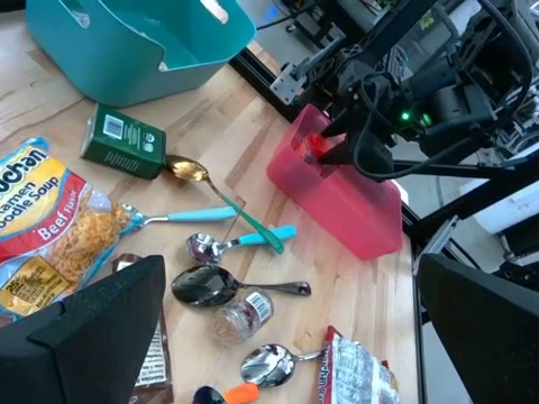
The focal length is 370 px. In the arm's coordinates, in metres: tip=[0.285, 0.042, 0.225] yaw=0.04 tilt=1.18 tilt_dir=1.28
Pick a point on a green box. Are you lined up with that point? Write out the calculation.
Green box: pixel (124, 144)
Going straight down, the gripper lands: below the picture
Error right in the picture ~ -0.031 m
Error up in the picture ~ 0.239 m
Picture right, in the arm's axes = (cos(yaw), sin(yaw)) = (cos(0.04), sin(0.04)) = (0.999, 0.040)
Picture up, in the arm's axes = (-sin(yaw), cos(yaw)) = (-0.040, 0.999)
Move = error right * picture right + error up * picture up = -0.031 * (0.999, 0.040) + 0.239 * (-0.040, 0.999) = (-0.041, 0.238) m
New position = tip + move = (0.285, 0.042) + (-0.041, 0.238) = (0.244, 0.280) m
Distance to move = sqrt((-0.041)**2 + 0.238**2) = 0.242 m
Lined up (within 0.02 m)? 0.242 >= 0.02, so no
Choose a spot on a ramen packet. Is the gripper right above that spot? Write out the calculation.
Ramen packet: pixel (16, 237)
Going straight down, the gripper lands: below the picture
Error right in the picture ~ -0.077 m
Error up in the picture ~ 0.093 m
Picture right, in the arm's axes = (cos(yaw), sin(yaw)) = (cos(0.04), sin(0.04)) = (0.999, 0.040)
Picture up, in the arm's axes = (-sin(yaw), cos(yaw)) = (-0.040, 0.999)
Move = error right * picture right + error up * picture up = -0.077 * (0.999, 0.040) + 0.093 * (-0.040, 0.999) = (-0.081, 0.090) m
New position = tip + move = (0.285, 0.042) + (-0.081, 0.090) = (0.204, 0.132) m
Distance to move = sqrt((-0.081)**2 + 0.090**2) = 0.121 m
Lined up (within 0.02 m)? 0.121 >= 0.02, so no
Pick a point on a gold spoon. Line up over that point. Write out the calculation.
Gold spoon: pixel (185, 168)
Going straight down, the gripper lands: below the picture
Error right in the picture ~ 0.046 m
Error up in the picture ~ 0.263 m
Picture right, in the arm's axes = (cos(yaw), sin(yaw)) = (cos(0.04), sin(0.04)) = (0.999, 0.040)
Picture up, in the arm's axes = (-sin(yaw), cos(yaw)) = (-0.040, 0.999)
Move = error right * picture right + error up * picture up = 0.046 * (0.999, 0.040) + 0.263 * (-0.040, 0.999) = (0.035, 0.265) m
New position = tip + move = (0.285, 0.042) + (0.035, 0.265) = (0.320, 0.307) m
Distance to move = sqrt(0.035**2 + 0.265**2) = 0.267 m
Lined up already (within 0.02 m)? 0.267 >= 0.02, so no
